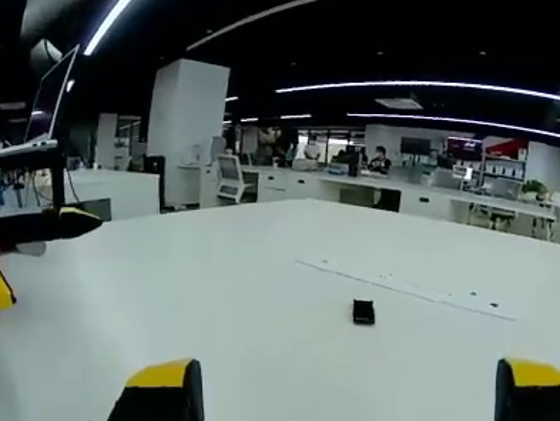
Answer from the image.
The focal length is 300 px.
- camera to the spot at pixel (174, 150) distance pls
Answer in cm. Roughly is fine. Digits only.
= 468
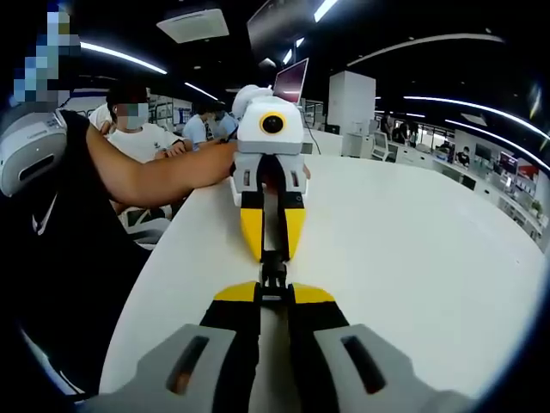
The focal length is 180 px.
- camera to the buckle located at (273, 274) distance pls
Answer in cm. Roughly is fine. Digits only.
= 14
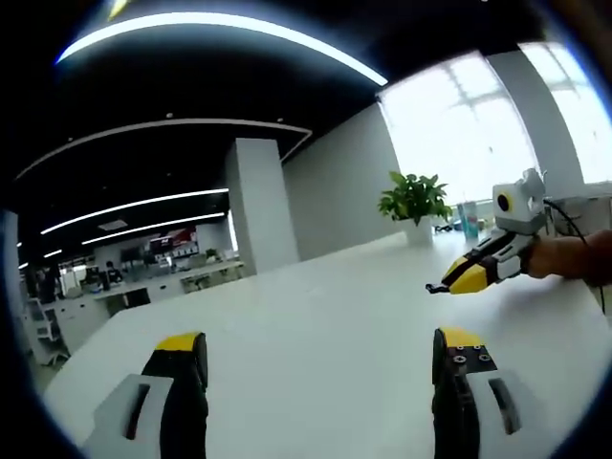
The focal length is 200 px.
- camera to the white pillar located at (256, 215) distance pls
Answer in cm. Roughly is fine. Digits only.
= 271
